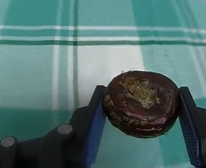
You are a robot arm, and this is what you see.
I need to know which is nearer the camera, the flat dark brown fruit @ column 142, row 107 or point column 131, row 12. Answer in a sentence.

For the flat dark brown fruit @ column 142, row 107 versus point column 131, row 12, closer to the camera is the flat dark brown fruit @ column 142, row 107.

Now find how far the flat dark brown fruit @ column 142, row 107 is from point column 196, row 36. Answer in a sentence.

The estimated distance from the flat dark brown fruit @ column 142, row 107 to point column 196, row 36 is 20.1 centimetres.

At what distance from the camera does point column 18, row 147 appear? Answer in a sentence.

From the lens, point column 18, row 147 is about 8.0 centimetres away.

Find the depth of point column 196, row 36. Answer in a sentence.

Point column 196, row 36 appears at a camera distance of 25.4 centimetres.

